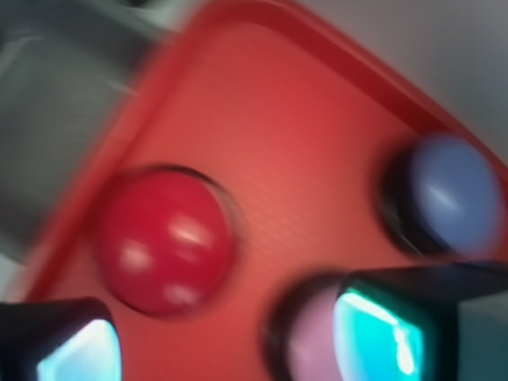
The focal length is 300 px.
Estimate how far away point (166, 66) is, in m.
0.171
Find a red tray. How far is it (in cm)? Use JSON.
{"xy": [263, 100], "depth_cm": 19.5}
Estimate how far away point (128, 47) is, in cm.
19.2
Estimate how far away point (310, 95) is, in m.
0.201
